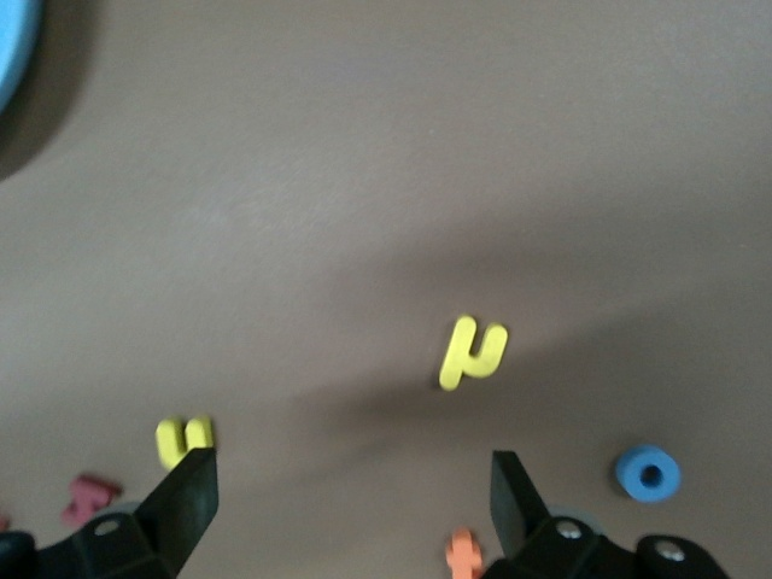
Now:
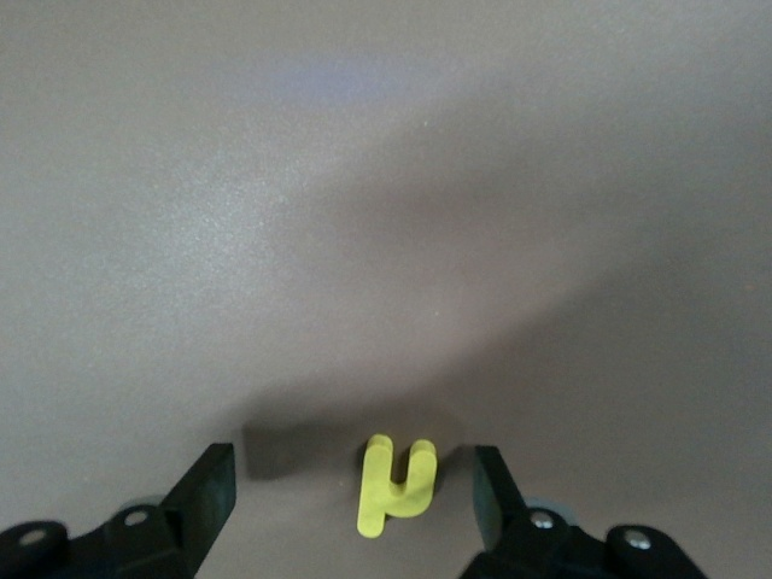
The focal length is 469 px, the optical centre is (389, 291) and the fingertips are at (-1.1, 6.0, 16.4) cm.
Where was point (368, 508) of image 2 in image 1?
[450, 365]
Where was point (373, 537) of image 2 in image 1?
[451, 390]
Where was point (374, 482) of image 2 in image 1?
[458, 345]
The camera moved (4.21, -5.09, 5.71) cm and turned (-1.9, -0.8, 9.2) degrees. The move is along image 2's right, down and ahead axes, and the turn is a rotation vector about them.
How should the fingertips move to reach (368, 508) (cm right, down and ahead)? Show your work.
In image 1: (450, 365)
Lens distortion: small
With the camera's turn undone = (450, 365) rotated by (1.9, 0.8, -9.2) degrees = (466, 338)
Shift in y = 338 − 508 = -170 px
Pixels from centre = 338 − 291 = 47 px
Depth = (focal length × move down − pixels from centre × move ahead) / shift = (469 × (-5.09) − 47 × 5.71) / (-170) = (-2387.21 − 268.37) / (-170) = -2655.58 / (-170) = 15.6 cm
Right of the camera = (x − centre x) × depth / focal length = (368 − 389) × 15.6 / 469 = -0.7 cm
Down from the camera = (y − centre y) × depth / focal length = (508 − 291) × 15.6 / 469 = 7.2 cm
From the fingertips = (right, down, depth) − fingertips = (-0.7, 7.2, 15.6) − (-1.1, 6.0, 16.4) = (0.4, 1.2, -0.8) cm
Would the fingertips close on that exact spot? maybe
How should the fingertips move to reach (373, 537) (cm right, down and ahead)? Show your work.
In image 1: (451, 390)
Lens distortion: small
With the camera's turn undone = (451, 390) rotated by (1.9, 0.8, -9.2) degrees = (471, 362)
Shift in y = 362 − 537 = -175 px
Pixels from centre = 362 − 291 = 71 px
Depth = (focal length × move down − pixels from centre × move ahead) / shift = (469 × (-5.09) − 71 × 5.71) / (-175) = (-2387.21 − 405.41) / (-175) = -2792.62 / (-175) = 16.0 cm
Right of the camera = (x − centre x) × depth / focal length = (373 − 389) × 16.0 / 469 = -0.5 cm
Down from the camera = (y − centre y) × depth / focal length = (537 − 291) × 16.0 / 469 = 8.4 cm
From the fingertips = (right, down, depth) − fingertips = (-0.5, 8.4, 16.0) − (-1.1, 6.0, 16.4) = (0.6, 2.4, -0.4) cm
Would the fingertips close on that exact spot? no
